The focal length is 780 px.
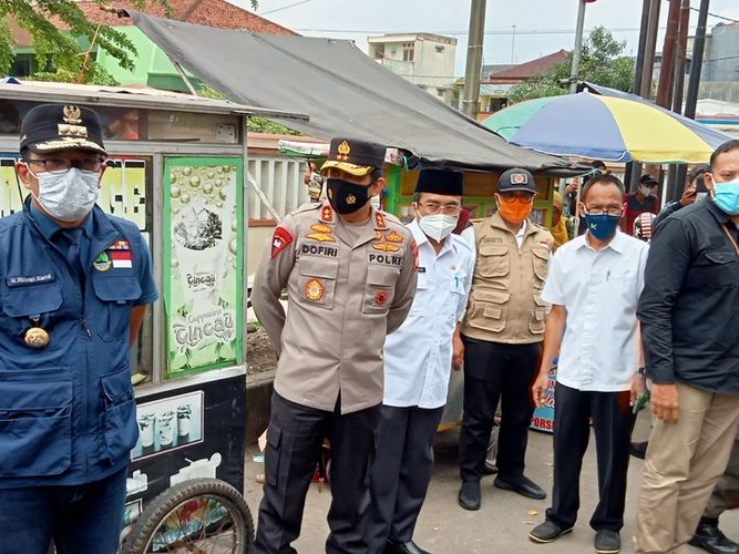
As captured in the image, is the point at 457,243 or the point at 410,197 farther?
the point at 410,197

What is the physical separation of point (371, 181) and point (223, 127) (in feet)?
2.59

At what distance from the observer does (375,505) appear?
3.62 metres

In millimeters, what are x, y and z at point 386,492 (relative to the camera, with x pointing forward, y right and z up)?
(3632, 77, -1004)

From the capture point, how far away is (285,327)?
3141mm

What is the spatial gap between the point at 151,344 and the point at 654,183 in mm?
9208

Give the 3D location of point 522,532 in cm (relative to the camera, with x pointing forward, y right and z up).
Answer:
(433, 85, -141)

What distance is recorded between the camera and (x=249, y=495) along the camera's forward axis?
4532 millimetres

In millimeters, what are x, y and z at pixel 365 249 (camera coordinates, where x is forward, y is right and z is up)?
(3071, -18, 107)

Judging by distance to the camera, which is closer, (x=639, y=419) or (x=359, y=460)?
(x=359, y=460)

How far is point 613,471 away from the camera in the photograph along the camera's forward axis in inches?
159

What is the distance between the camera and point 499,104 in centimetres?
5118

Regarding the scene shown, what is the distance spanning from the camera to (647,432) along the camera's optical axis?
6.11 m

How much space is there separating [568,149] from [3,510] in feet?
16.3

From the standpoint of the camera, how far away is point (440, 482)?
16.2 ft

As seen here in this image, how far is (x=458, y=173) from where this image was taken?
392cm

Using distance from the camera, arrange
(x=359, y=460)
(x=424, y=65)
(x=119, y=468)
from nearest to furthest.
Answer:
(x=119, y=468), (x=359, y=460), (x=424, y=65)

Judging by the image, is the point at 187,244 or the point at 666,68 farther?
the point at 666,68

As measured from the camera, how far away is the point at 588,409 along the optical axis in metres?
4.09

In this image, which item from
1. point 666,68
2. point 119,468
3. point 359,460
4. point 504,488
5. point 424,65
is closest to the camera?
point 119,468

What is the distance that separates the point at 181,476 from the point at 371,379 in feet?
3.35

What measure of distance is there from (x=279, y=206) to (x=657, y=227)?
180 inches

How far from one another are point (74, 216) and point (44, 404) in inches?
21.1
